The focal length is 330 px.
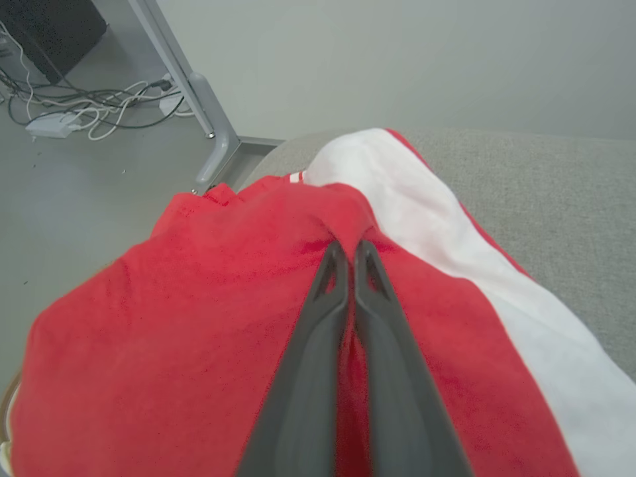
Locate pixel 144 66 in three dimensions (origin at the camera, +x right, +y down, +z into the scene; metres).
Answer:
(-0.656, -0.653, 1.282)

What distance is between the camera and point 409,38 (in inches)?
18.14

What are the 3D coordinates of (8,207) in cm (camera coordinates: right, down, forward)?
(-87.1, -8.8, 99.1)

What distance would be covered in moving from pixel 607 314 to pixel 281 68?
1.982 ft

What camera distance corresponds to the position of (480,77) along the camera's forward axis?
46.5 centimetres

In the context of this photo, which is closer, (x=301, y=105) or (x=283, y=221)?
(x=283, y=221)

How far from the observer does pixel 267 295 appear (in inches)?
5.41

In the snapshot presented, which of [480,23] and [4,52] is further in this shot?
[4,52]

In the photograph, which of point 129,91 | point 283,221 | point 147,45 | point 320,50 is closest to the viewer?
point 283,221

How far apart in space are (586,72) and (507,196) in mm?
364

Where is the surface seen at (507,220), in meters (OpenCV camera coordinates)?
(0.125, -0.012, 0.201)

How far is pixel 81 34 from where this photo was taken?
141.1cm

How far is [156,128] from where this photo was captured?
1.03 meters

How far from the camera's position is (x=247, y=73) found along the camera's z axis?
2.085 feet

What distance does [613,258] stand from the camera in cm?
16.7

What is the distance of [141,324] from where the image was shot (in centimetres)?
15.0

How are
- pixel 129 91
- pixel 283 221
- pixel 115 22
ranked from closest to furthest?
pixel 283 221, pixel 129 91, pixel 115 22

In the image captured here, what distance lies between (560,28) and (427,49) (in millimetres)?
176

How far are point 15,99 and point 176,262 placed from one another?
69.77 inches

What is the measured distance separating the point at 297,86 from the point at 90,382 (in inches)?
23.08

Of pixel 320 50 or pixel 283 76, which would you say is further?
pixel 283 76

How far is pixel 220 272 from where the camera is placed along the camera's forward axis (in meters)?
0.15

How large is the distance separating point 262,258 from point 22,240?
1040mm
